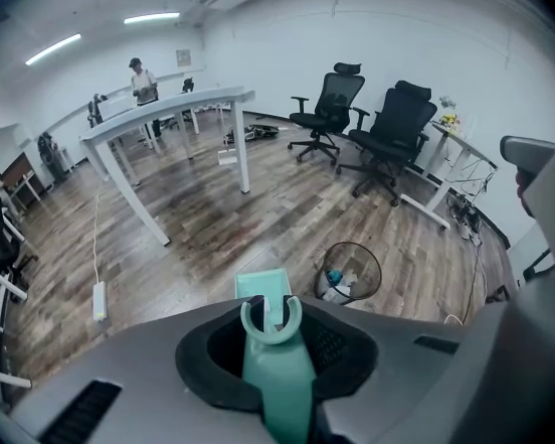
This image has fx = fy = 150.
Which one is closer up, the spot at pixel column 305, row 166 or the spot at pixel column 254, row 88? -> The spot at pixel column 305, row 166.
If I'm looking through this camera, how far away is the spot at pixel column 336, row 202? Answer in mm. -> Approx. 1160 millimetres.
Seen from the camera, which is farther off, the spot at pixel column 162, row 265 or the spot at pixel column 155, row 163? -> The spot at pixel column 155, row 163.
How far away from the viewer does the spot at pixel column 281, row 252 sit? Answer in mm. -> Approx. 854 millimetres.
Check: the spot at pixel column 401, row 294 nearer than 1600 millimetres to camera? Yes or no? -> Yes.
